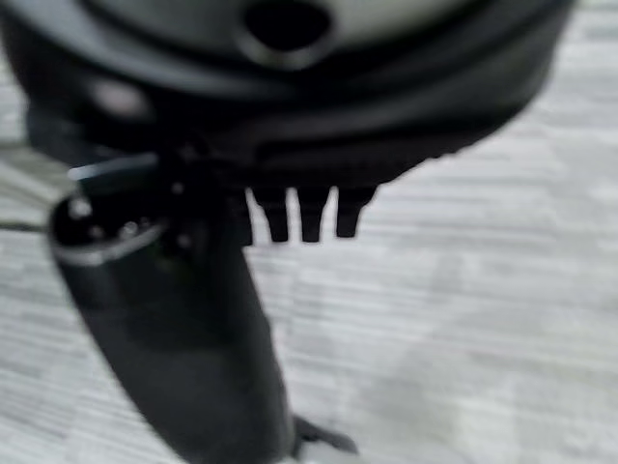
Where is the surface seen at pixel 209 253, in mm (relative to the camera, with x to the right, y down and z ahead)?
(-23, 3, 66)

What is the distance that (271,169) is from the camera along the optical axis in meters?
0.065

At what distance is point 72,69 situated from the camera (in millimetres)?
42

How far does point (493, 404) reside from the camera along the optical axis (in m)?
0.523

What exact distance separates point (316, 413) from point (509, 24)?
2.164 ft

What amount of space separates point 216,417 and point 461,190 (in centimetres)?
68.4

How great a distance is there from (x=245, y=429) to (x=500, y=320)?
617mm

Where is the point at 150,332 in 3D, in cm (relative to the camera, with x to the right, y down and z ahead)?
(-3.3, 1.9, 6.1)

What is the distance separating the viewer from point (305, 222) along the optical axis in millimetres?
162

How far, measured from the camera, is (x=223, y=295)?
0.232 feet

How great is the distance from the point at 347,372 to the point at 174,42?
0.630m

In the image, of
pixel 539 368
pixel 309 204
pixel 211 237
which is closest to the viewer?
pixel 211 237

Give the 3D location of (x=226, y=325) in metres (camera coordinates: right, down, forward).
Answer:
(-0.020, 0.020, 0.071)

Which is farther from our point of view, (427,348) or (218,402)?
(427,348)

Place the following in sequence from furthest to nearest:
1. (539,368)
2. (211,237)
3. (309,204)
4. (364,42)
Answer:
(539,368)
(309,204)
(211,237)
(364,42)

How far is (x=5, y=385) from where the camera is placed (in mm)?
741

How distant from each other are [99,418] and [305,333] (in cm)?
49.7

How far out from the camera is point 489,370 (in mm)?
537

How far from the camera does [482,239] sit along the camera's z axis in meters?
0.603

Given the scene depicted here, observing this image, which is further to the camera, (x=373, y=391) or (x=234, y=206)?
(x=373, y=391)

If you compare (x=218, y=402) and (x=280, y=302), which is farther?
(x=280, y=302)

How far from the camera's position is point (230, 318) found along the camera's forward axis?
72 mm

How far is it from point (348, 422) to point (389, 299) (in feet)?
0.829
